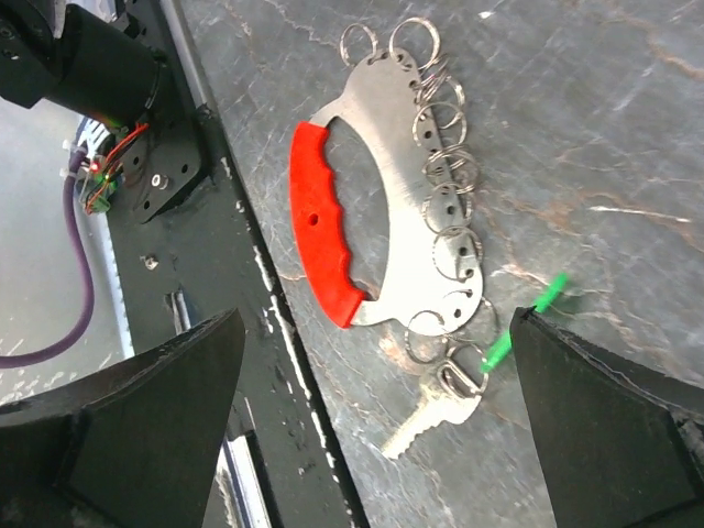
| larger camera distance the surface at x=136, y=252 or the surface at x=662, y=169 | surface at x=136, y=252 |
| larger camera distance the surface at x=548, y=447 or the surface at x=128, y=349 | surface at x=128, y=349 |
| larger camera distance the surface at x=487, y=222 or the surface at x=168, y=143 | surface at x=168, y=143 |
| the surface at x=54, y=375 camera distance (mm) | 358 |
| the surface at x=136, y=252–the surface at x=128, y=349 distance (mm) | 64 |
| 3D dist the surface at x=548, y=447 to the surface at x=54, y=375 (mm) | 362 |
